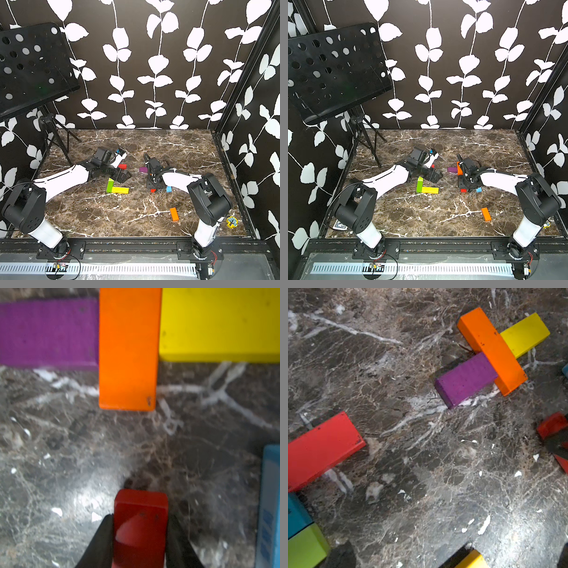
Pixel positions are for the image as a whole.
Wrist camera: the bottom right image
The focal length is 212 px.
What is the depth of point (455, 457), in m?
0.201
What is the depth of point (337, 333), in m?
0.194
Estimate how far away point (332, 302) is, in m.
0.199
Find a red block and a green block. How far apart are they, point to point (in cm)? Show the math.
Red block: pixel (315, 450), depth ≈ 15.8 cm
Green block: pixel (297, 553), depth ≈ 14.3 cm
Offset across the image ≈ 6.4 cm
Depth offset = 15.8 − 14.3 = 1.5 cm
Straight-line distance = √(offset across the image² + depth offset²) = √(6.4² + 1.5²) = 6.6 cm
